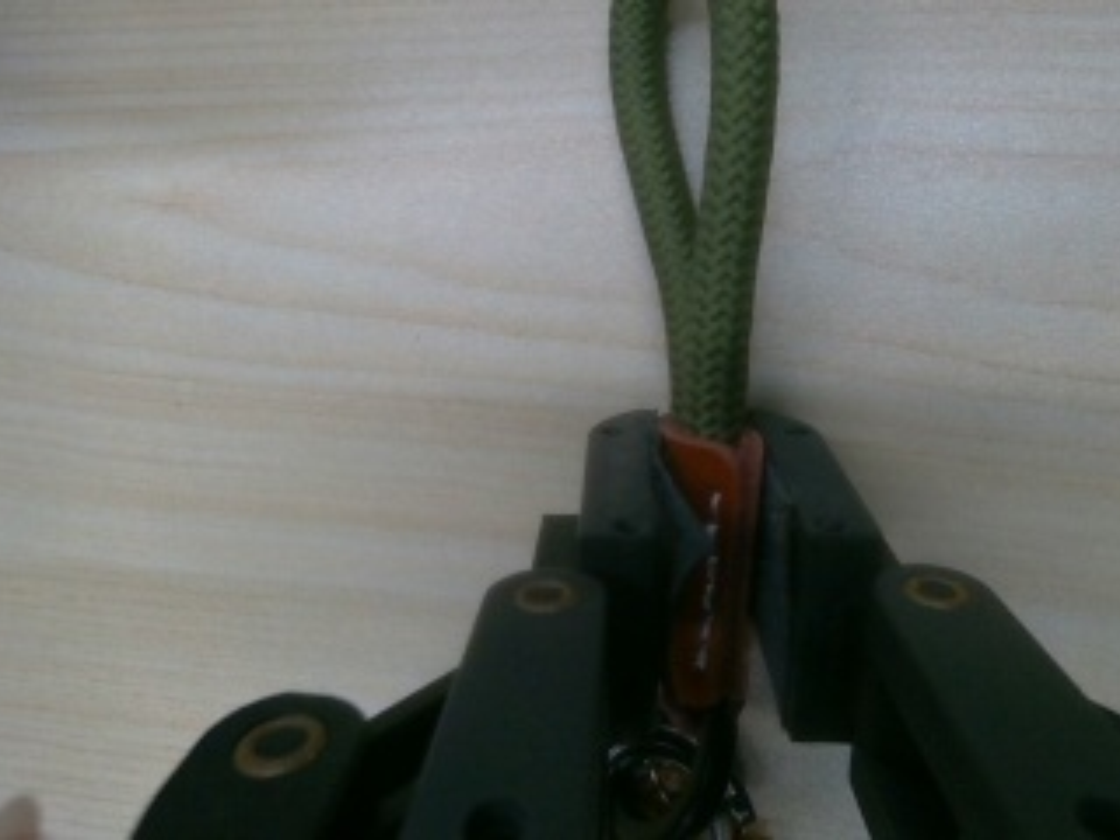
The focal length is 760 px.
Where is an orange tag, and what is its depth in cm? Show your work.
Location: (715, 467)
Endpoints: (712, 442), (712, 705)
Apparent size = 705 − 442 = 263 px
Real size ≈ 3.1 cm
Distance = focal length × real size / apparent size = 760 × 3.1 / 263 = 9.0 cm
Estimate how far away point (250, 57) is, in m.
0.120
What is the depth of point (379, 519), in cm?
12.6
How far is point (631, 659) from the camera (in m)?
0.077
